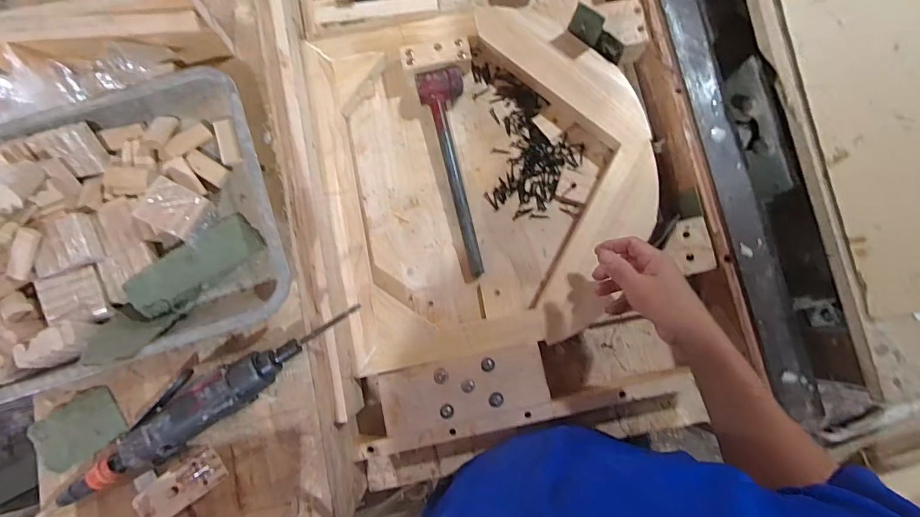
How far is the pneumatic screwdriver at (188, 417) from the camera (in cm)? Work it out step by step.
Opposite edges: (74, 502), (358, 303)
Physical size parallel to the image plane ≈ 36.8 cm
Size in the image = √((358 − 74)² + (502 − 303)²) = 347 px
Focal length ≈ 430 px
Distance from the camera = focal length × physical size / size in the image = 430 × 36.8 / 347 = 45.6 cm
